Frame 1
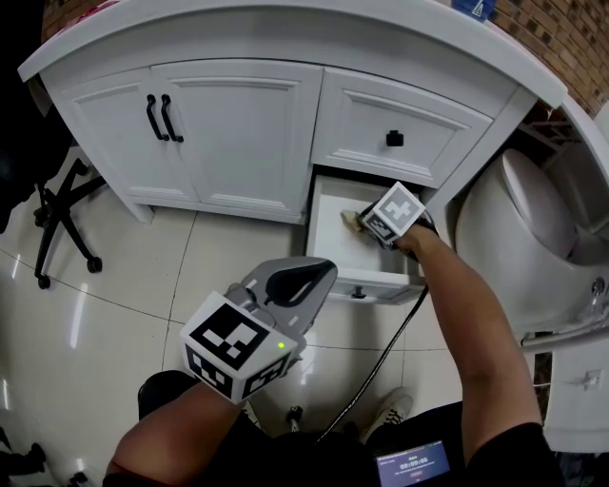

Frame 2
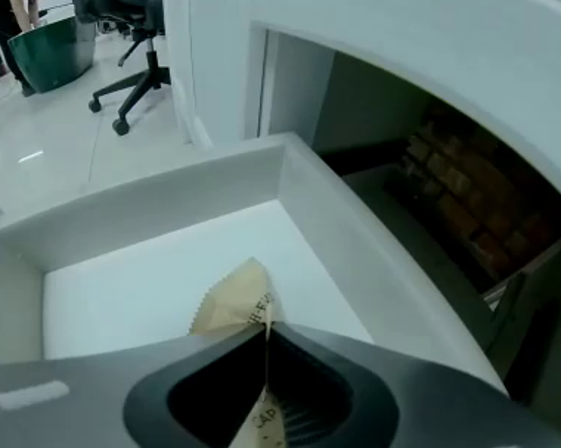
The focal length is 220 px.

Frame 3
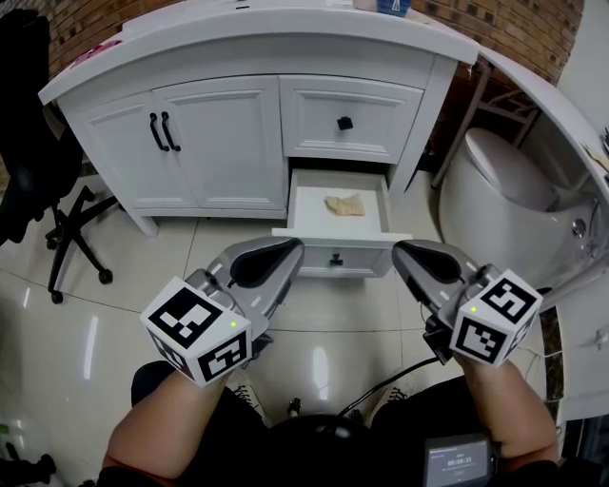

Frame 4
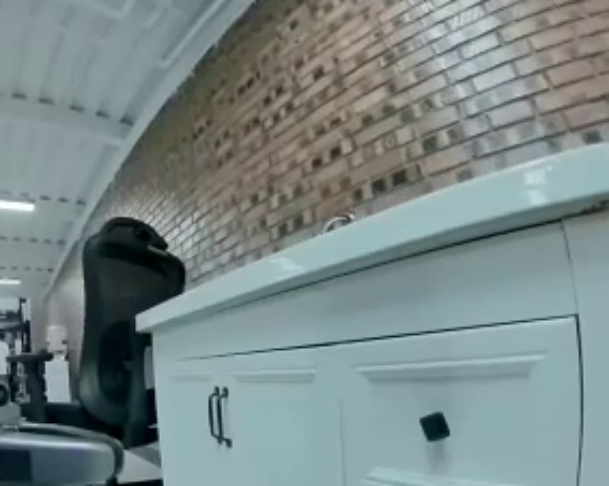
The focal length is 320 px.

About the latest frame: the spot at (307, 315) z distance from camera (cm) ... 49.3
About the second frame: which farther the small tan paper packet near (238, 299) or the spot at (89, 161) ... spot at (89, 161)
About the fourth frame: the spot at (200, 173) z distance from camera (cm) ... 170.0
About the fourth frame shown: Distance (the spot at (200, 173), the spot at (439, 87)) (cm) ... 119.6
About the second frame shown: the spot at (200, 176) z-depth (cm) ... 15.3
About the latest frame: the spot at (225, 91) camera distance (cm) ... 166.4
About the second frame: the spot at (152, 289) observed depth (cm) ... 14.1
